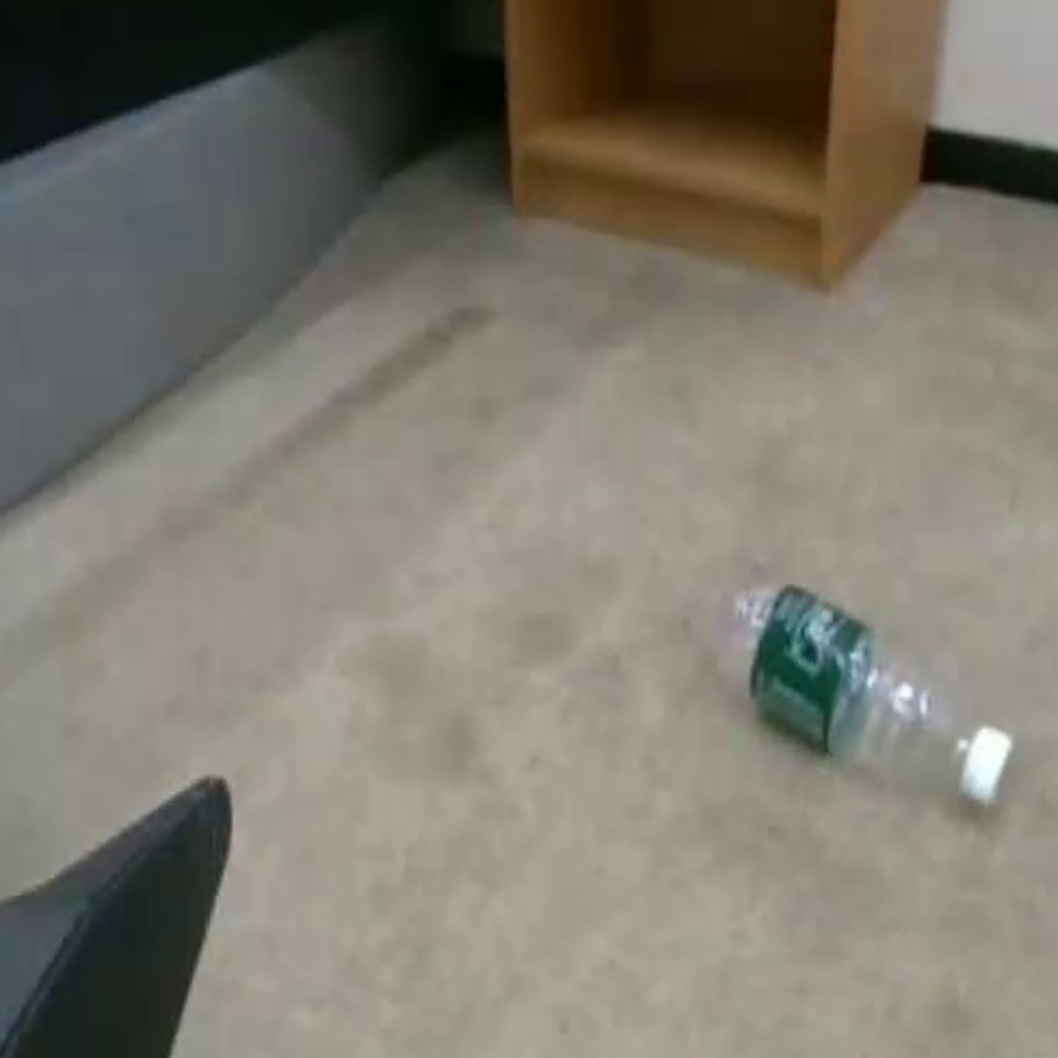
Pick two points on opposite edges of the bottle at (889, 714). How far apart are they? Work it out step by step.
Physical span ≈ 18.0 cm
Endpoints: (727, 621), (1001, 778)
Apparent span = sqrt((1001 - 727)^2 + (778 - 621)^2) = 316 px
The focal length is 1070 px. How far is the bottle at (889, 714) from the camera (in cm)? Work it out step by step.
Distance = focal length * physical span / apparent span = 1070 * 18.0 / 316 = 60.9 cm
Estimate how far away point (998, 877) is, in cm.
58.0
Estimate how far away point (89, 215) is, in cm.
88.3
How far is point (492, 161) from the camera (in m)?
1.427
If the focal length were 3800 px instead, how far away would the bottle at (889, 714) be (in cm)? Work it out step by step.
Distance = focal length * physical span / apparent span = 3800 * 18.0 / 316 = 216.5 cm
